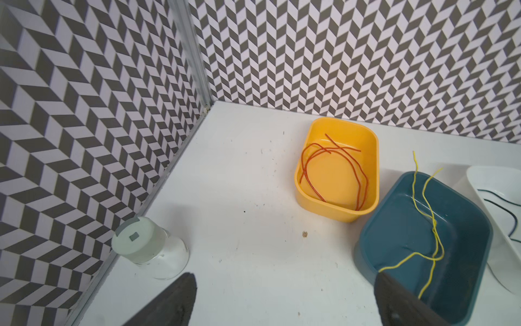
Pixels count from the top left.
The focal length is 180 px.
**need to line the fingers up with the pale lid at pixel (x=138, y=240), which way, left or right?**
Left.

**What's the forward offset of the pale lid at pixel (x=138, y=240) from the fingertips along the tool axis?**
124mm.

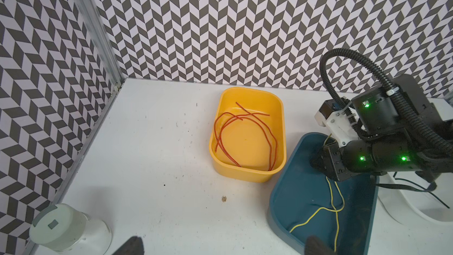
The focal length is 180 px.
**need to line the fingers up with the pale lid at pixel (x=63, y=226), which way, left or right?**
Left.

**What's the forward offset of the pale lid at pixel (x=63, y=226) from the fingertips along the tool axis?**
116mm.

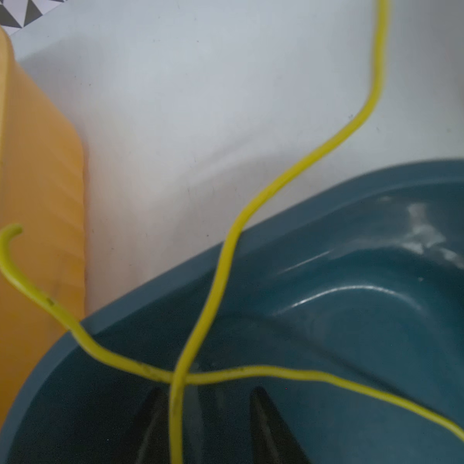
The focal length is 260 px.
**need to line the fingers up with the blue tray at pixel (x=405, y=321), which way, left or right?**
Right.

**What's the forward offset of the blue tray at pixel (x=405, y=321) from the fingertips along the tool axis?**
24mm.

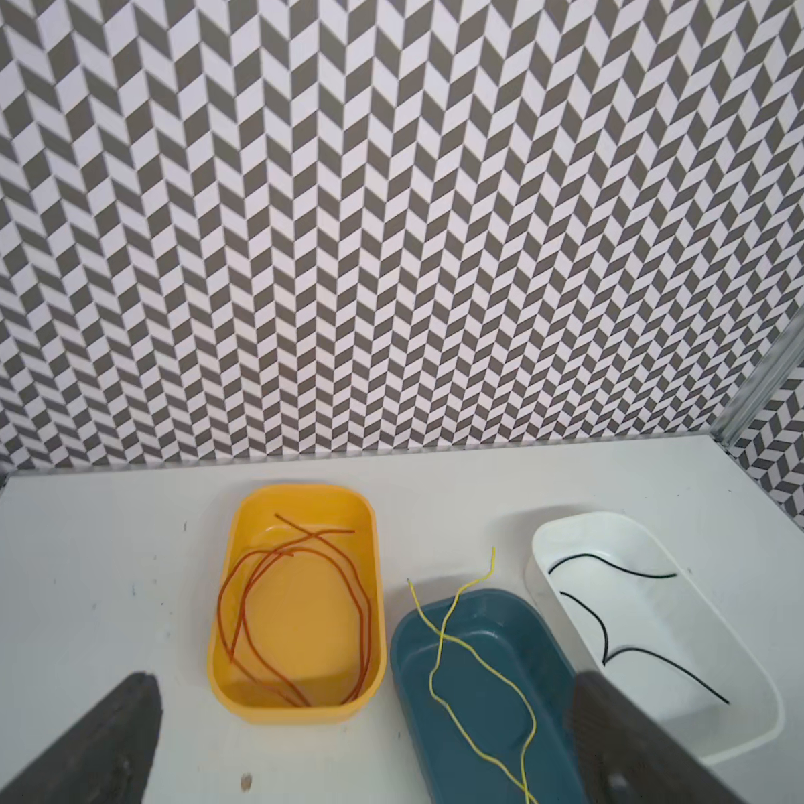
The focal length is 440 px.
**need to line the fingers up with the yellow tray at pixel (x=292, y=711), which way, left or right?**
Left.

**What's the forward offset of the yellow tray at pixel (x=292, y=711) from the fingertips along the tool axis?**
200mm.

